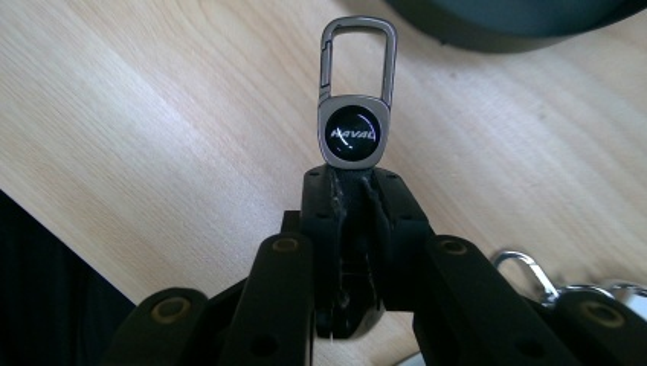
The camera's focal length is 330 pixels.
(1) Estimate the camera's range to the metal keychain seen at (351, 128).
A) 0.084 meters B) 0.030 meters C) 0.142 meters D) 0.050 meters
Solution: A
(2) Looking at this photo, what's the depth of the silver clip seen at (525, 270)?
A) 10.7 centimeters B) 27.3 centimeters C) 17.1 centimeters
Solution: C
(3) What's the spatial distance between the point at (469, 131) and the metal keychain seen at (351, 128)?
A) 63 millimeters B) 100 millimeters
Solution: B
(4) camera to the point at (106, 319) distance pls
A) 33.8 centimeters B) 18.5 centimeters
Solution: B
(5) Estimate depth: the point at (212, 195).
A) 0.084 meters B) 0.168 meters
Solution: B
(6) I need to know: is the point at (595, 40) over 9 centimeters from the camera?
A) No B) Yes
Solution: B
